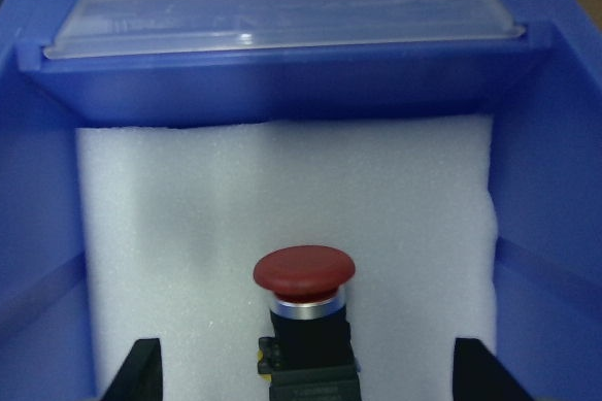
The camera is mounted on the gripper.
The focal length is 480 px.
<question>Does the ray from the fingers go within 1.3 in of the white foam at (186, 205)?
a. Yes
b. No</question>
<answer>b. No</answer>
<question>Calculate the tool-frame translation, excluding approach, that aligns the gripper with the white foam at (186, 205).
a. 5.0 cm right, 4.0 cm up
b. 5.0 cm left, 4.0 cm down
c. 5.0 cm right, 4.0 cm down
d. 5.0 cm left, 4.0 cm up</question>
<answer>d. 5.0 cm left, 4.0 cm up</answer>
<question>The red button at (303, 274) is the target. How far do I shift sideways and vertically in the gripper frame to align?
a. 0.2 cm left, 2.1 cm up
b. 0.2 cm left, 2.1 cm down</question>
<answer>a. 0.2 cm left, 2.1 cm up</answer>
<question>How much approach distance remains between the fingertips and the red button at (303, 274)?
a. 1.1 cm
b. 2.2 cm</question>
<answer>a. 1.1 cm</answer>
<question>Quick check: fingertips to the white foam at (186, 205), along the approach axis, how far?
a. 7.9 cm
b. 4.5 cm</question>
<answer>b. 4.5 cm</answer>
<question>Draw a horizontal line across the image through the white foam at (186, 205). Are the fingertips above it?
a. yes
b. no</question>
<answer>b. no</answer>
